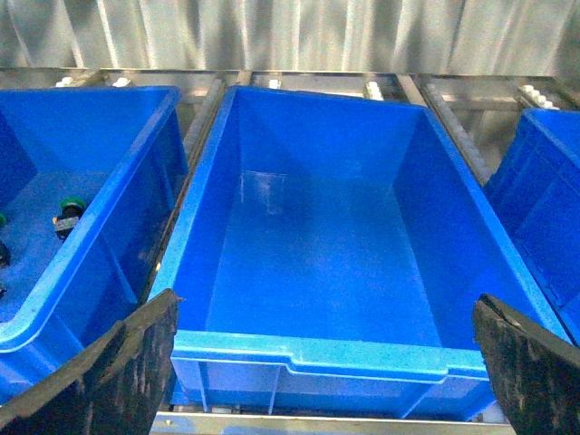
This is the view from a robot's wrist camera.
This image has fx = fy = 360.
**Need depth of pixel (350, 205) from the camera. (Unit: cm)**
67.8 cm

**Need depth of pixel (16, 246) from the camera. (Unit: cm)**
55.0 cm

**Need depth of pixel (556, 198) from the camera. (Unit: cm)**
48.5 cm

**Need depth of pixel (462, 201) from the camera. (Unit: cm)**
46.2 cm

